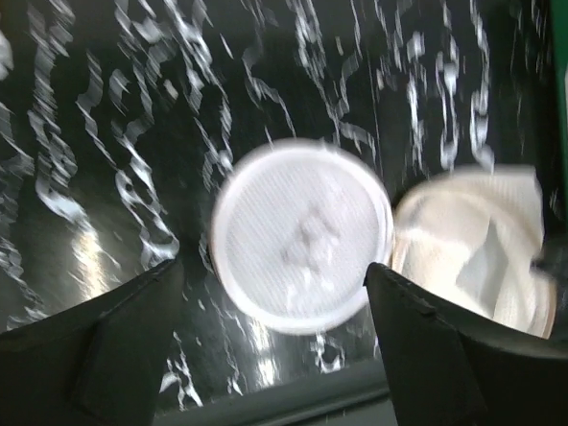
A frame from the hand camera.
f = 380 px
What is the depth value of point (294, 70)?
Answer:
about 12.9 in
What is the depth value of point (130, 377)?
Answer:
about 3.9 in
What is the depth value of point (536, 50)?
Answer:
about 15.9 in
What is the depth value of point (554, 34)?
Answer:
about 15.6 in
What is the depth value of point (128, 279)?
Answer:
about 11.4 in
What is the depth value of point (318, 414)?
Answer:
about 13.1 in
